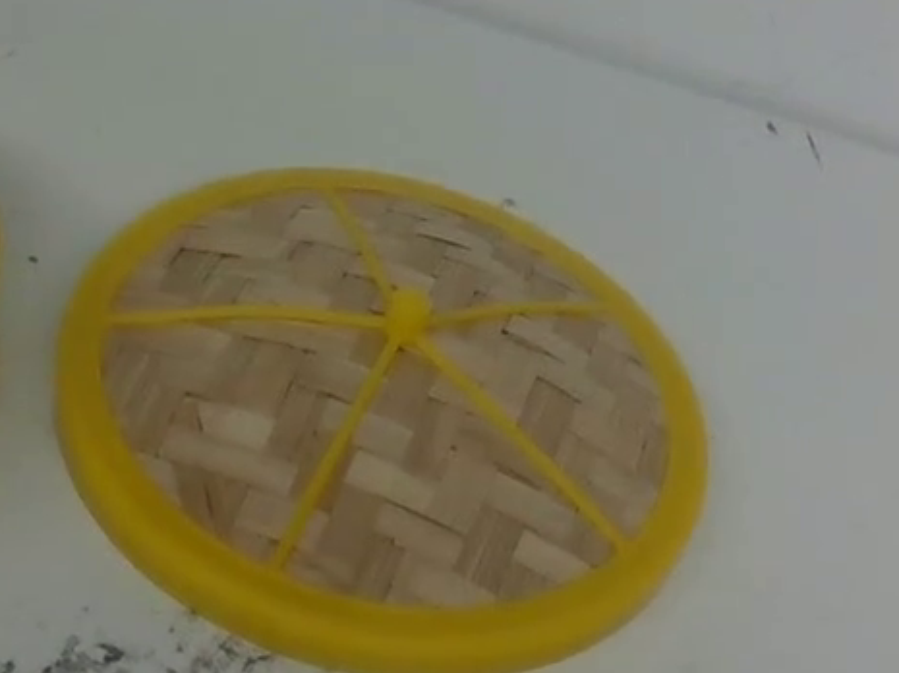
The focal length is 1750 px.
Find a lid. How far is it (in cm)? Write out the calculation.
Pixel: (383, 426)
Edges: (66, 322), (689, 530)
Size in pixels = √((689 - 66)² + (530 - 322)²) = 657 px
Physical size ≈ 21.2 cm
Distance from the camera = focal length · physical size / size in pixels = 1750 · 21.2 / 657 = 56.5 cm
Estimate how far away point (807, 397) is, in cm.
64.2
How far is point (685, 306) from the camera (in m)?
0.67
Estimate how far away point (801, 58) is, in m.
0.76
